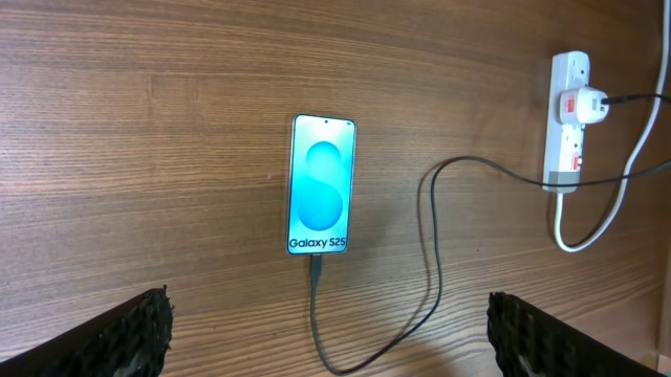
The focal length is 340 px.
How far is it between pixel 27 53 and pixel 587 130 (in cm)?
71.8

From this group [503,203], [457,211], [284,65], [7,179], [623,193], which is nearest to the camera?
[7,179]

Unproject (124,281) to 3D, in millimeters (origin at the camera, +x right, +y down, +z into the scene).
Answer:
(-189, 81, 300)

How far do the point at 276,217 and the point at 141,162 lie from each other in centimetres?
13.3

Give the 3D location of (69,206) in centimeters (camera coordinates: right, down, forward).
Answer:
(-22.1, 1.4, 27.8)

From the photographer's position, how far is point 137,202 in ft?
0.979

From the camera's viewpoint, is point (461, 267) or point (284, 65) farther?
point (461, 267)

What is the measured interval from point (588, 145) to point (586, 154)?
16 millimetres

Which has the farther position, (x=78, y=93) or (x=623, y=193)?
(x=623, y=193)

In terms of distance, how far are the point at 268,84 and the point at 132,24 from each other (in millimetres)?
122

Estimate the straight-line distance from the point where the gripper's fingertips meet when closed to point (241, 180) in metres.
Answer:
0.259

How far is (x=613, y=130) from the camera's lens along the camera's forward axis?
1.932 ft

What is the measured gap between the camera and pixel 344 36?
36.3cm

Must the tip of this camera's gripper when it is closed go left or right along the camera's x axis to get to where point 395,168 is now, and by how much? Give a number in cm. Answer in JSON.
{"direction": "right", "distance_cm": 7.2}

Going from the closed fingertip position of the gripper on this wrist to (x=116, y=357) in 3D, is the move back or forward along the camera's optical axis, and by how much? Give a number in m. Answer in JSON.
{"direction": "back", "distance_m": 0.021}

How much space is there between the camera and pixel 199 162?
1.036 ft

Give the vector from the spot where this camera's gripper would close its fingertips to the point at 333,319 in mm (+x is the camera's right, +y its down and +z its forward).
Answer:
(-2, 117, 297)

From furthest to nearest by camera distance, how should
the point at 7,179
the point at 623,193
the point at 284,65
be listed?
the point at 623,193 → the point at 284,65 → the point at 7,179

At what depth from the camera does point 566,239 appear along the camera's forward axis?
0.563m

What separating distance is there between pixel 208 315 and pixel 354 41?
323 mm

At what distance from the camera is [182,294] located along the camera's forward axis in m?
0.322

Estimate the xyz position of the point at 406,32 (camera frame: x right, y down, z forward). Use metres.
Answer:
(0.081, -0.183, 0.394)

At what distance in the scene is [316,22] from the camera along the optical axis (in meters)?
0.349

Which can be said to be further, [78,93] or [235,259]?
[235,259]

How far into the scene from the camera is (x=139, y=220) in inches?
11.82

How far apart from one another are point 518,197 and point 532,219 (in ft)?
0.164

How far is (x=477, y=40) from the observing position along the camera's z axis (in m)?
0.440
